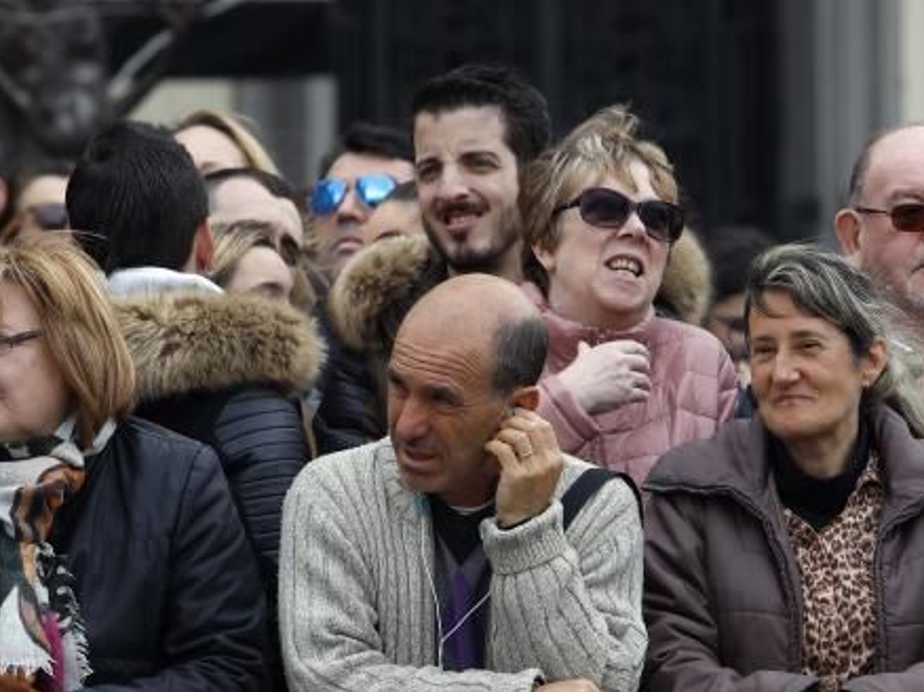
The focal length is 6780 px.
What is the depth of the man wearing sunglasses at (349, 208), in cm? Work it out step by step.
Opposite edges: (406, 134), (313, 264)
Actual size ≈ 39.5 cm
Size in pixels = √((406 − 313)² + (264 − 134)²) = 160 px
Depth = focal length × actual size ÷ size in pixels = 6780 × 39.5 ÷ 160 = 1673.8 cm
